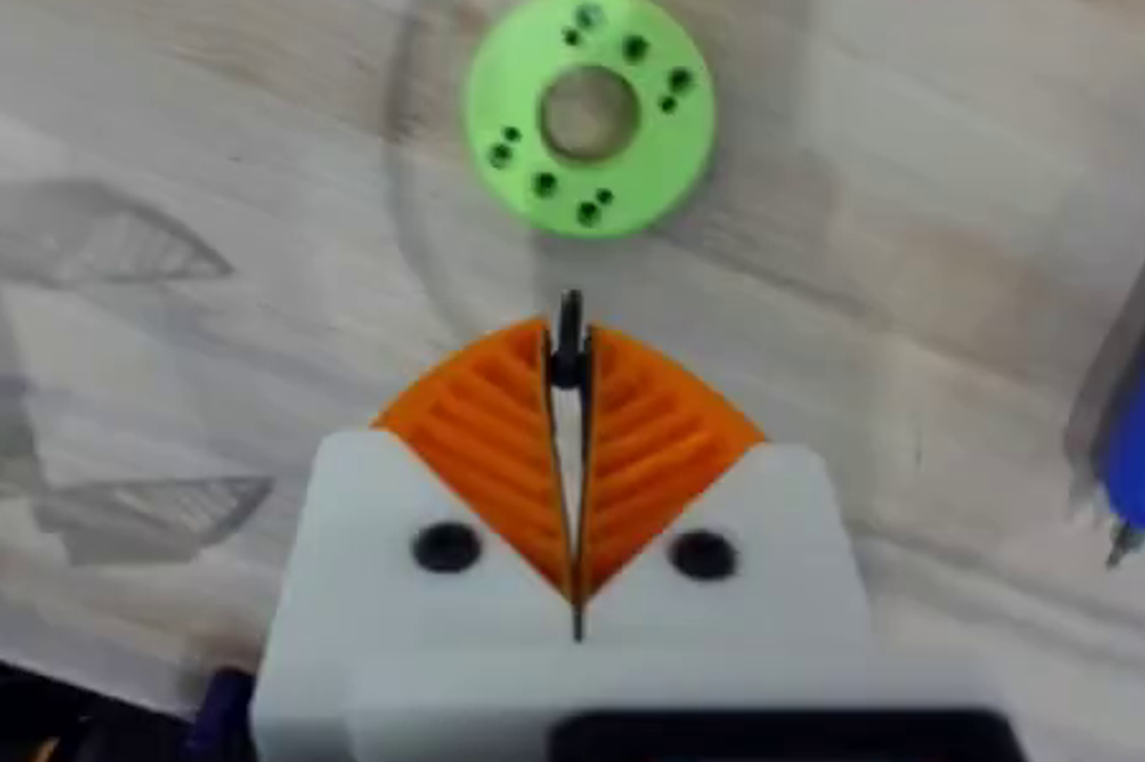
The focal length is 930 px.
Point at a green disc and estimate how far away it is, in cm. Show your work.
Pixel: (577, 29)
Edge pixels: (465, 111), (714, 111)
Span in pixels = 714 − 465 = 249 px
True span ≈ 8.6 cm
Distance = focal length × true span / span in pixels = 930 × 8.6 / 249 = 32.1 cm
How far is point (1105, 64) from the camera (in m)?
0.331
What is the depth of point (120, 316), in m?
0.379
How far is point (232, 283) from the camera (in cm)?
37.3
